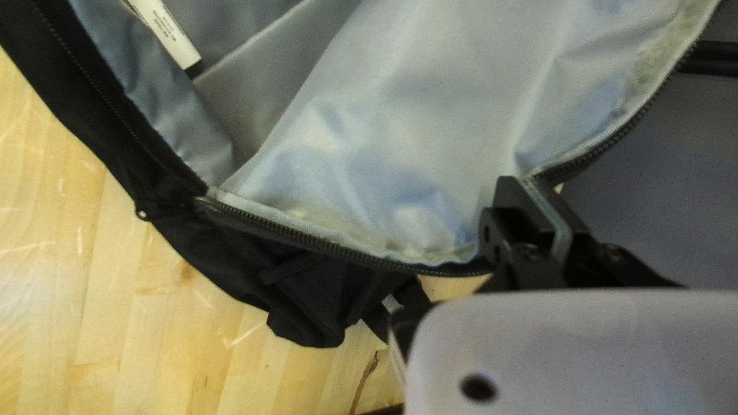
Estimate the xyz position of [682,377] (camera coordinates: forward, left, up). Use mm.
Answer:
(65, -52, -29)

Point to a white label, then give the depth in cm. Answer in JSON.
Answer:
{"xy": [171, 32], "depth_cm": 22.4}

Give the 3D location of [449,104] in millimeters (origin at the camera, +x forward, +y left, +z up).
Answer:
(170, -37, 41)

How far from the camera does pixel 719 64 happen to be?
55.4 cm

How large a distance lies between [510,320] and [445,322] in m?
0.01

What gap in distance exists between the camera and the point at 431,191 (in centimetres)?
16.8

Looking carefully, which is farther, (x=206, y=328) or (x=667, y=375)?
(x=206, y=328)

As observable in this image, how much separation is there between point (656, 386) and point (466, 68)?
135 mm

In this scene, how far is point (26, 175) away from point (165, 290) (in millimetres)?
115

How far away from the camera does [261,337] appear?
14.25 inches

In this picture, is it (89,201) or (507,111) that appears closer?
(507,111)

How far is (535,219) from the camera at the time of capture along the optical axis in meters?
0.14

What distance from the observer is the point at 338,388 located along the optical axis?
17.46 inches

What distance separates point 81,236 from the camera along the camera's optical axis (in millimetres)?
255

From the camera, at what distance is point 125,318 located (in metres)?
0.29

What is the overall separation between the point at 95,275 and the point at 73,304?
0.02 m

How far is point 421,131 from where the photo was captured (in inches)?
6.61

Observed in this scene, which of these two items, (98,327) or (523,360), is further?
(98,327)
